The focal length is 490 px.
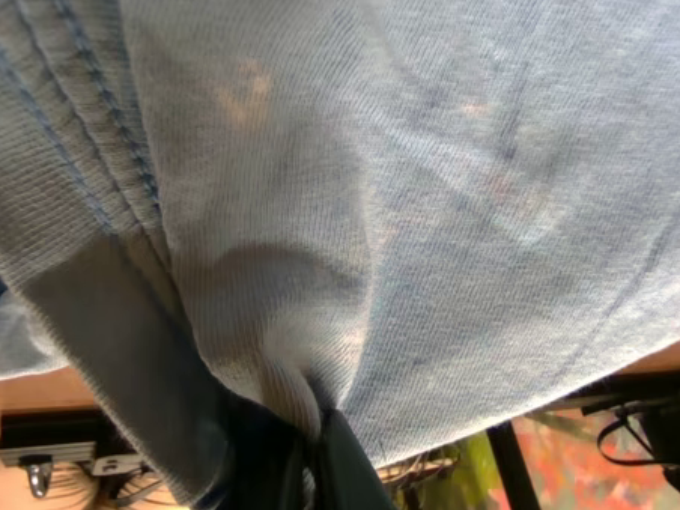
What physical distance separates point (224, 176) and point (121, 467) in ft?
0.91

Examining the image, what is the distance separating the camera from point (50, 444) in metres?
0.28

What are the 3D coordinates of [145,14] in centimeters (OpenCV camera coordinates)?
(-3.4, -4.2, 8.3)

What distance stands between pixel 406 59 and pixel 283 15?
0.094 ft

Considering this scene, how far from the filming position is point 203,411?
109 mm

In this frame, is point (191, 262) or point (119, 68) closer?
point (119, 68)

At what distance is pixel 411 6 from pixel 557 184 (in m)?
0.08

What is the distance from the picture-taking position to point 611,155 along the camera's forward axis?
14.9cm

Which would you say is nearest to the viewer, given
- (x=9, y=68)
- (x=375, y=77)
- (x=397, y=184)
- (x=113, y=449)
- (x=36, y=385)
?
(x=9, y=68)

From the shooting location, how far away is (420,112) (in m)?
0.12

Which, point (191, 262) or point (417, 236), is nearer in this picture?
point (191, 262)

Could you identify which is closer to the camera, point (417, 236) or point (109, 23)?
point (109, 23)

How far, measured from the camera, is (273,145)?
10.6cm

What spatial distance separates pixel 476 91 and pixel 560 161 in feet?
0.14

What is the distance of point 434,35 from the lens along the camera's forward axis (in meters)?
0.10

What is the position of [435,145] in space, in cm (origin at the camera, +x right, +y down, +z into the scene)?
(2.4, -2.8, 12.6)

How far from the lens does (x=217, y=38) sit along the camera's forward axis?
0.09 meters

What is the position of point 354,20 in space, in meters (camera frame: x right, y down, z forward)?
(0.003, -0.044, 0.092)

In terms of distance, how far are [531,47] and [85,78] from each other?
0.306 ft

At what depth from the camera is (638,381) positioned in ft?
1.79

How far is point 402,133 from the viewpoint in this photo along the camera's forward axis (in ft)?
0.39

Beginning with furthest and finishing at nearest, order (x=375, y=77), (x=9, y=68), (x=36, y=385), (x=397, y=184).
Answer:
1. (x=36, y=385)
2. (x=397, y=184)
3. (x=375, y=77)
4. (x=9, y=68)
